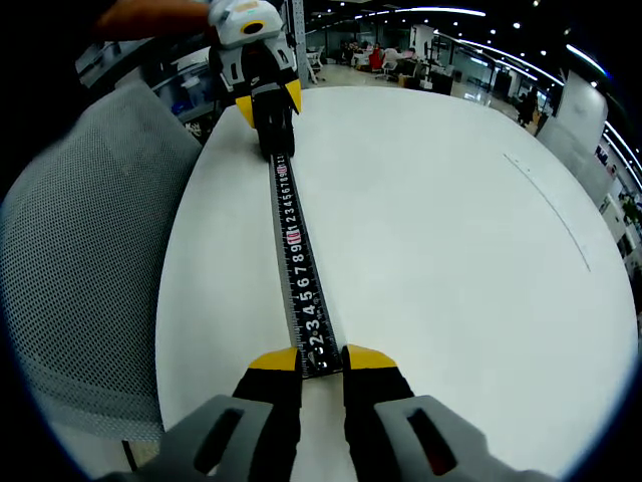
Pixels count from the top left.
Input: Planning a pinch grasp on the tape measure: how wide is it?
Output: around 0.025 metres
